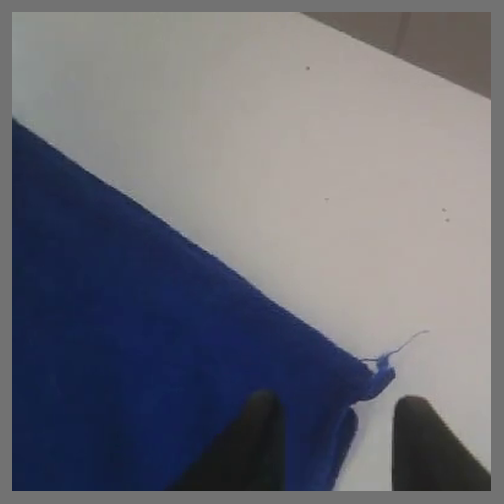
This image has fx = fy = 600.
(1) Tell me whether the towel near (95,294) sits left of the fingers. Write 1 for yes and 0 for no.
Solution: 1
